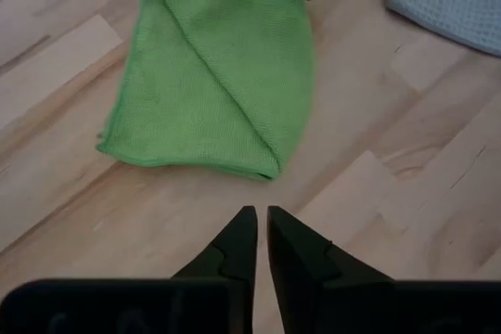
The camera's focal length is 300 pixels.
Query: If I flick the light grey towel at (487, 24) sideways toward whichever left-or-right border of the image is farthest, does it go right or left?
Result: left
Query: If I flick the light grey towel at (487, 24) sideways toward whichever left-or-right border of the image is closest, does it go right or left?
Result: right
